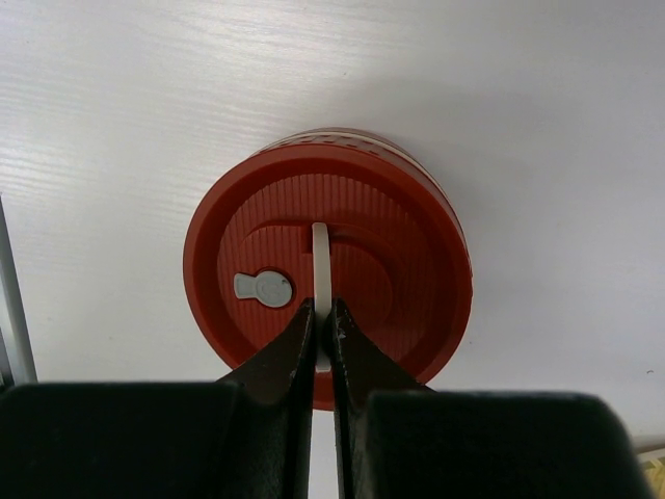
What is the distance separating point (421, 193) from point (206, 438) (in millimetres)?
120

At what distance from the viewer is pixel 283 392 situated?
72mm

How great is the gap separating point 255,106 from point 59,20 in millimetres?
100

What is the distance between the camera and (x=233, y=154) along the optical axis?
0.207 m

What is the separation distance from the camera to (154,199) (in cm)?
22.1

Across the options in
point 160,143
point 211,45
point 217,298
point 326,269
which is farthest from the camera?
point 160,143

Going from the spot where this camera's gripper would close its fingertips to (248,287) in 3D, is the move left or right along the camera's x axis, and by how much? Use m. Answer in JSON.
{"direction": "left", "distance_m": 0.028}

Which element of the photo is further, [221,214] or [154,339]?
[154,339]

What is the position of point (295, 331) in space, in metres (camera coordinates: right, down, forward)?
(-0.010, 0.021, 0.112)

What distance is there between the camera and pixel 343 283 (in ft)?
0.491

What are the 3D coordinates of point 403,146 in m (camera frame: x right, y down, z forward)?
(0.035, -0.052, 0.198)

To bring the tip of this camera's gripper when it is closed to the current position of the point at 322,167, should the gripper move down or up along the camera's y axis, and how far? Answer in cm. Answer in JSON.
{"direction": "up", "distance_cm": 4.9}

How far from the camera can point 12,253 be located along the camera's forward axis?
24.4 centimetres

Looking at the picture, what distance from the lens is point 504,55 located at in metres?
0.179

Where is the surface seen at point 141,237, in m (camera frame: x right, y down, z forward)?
(-0.109, -0.009, 0.231)

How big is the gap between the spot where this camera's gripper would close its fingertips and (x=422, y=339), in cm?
4.1

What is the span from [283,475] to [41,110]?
9.19 inches

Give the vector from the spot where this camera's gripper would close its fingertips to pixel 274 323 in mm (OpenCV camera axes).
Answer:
(-19, 8, 13)

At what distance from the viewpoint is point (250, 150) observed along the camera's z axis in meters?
0.206

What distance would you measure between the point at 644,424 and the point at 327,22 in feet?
0.966

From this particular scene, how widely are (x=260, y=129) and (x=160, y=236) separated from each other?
8.6cm

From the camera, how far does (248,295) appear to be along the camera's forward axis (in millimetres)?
158

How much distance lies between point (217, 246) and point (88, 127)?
0.376 ft

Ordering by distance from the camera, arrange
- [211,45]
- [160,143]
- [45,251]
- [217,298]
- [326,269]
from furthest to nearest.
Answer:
[45,251] > [160,143] > [211,45] > [217,298] > [326,269]

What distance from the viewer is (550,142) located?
0.191 metres

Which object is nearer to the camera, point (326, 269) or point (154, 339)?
point (326, 269)

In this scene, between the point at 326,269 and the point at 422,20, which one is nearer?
the point at 326,269
